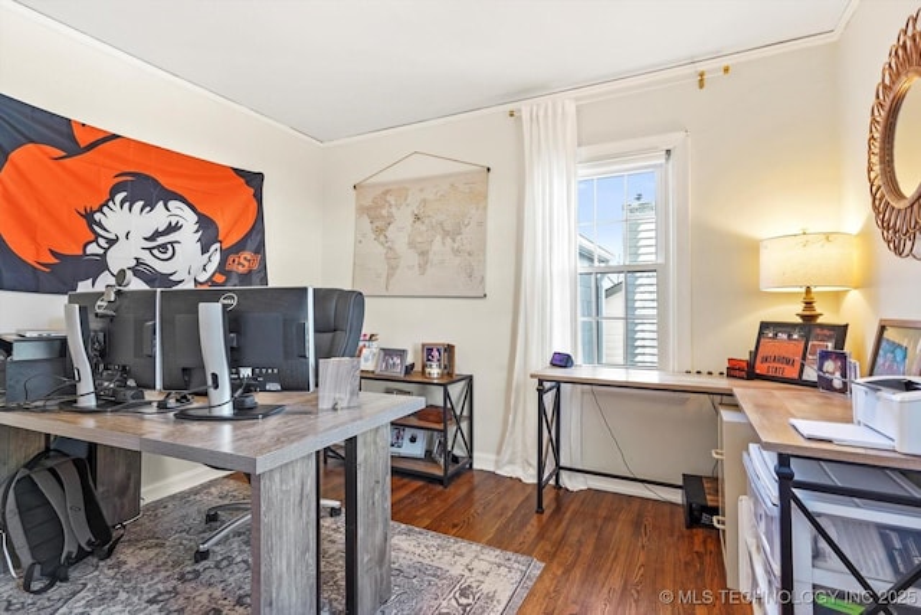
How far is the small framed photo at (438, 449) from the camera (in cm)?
320.7
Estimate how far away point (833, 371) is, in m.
1.894
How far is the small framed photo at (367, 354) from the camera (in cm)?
342.2
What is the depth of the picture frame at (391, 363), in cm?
325.4
